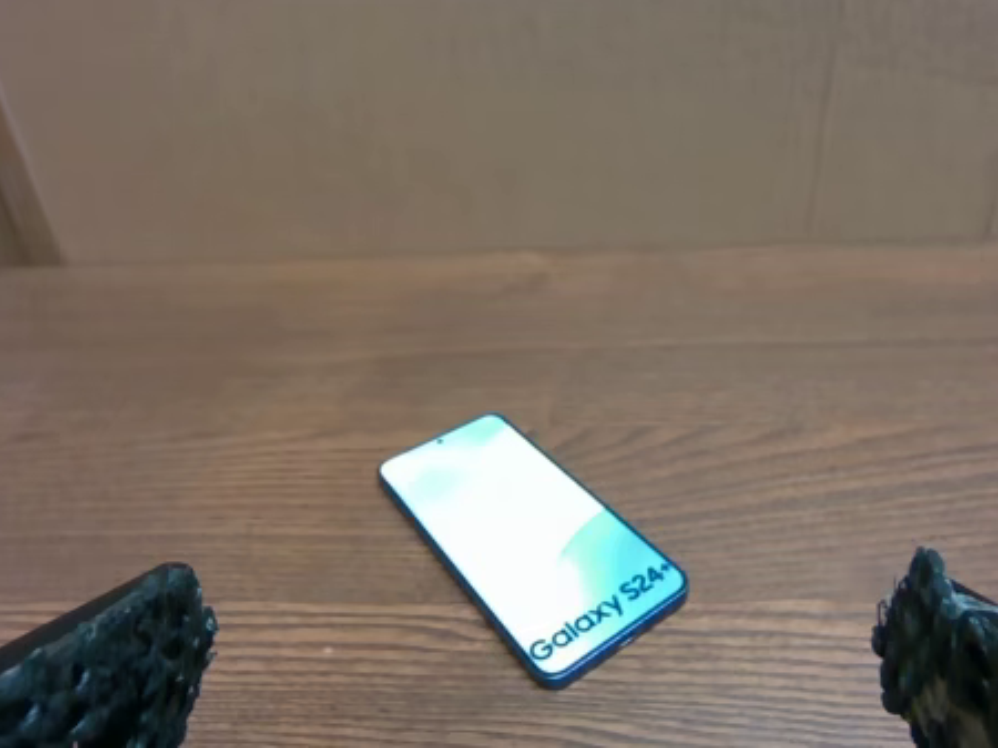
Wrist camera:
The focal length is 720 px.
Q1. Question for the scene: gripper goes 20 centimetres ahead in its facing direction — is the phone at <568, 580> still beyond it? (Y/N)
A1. N

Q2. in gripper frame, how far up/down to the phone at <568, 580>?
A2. down by 14.6 centimetres

